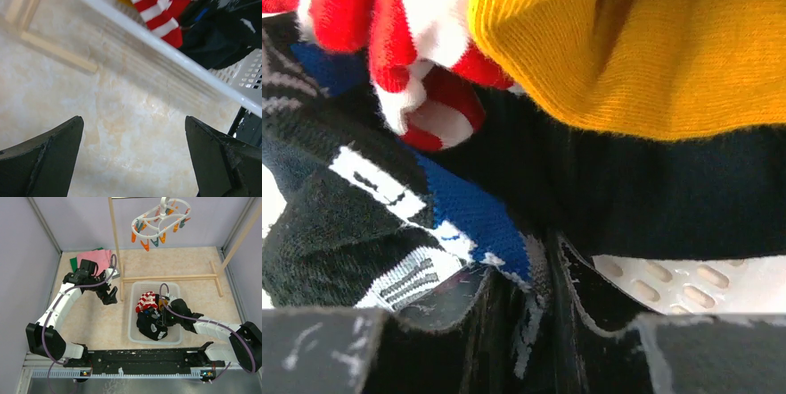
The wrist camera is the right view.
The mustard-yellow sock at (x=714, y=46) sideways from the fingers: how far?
Roughly 4.1 centimetres to the right for the mustard-yellow sock at (x=714, y=46).
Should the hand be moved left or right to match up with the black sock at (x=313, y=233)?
The black sock at (x=313, y=233)? left.
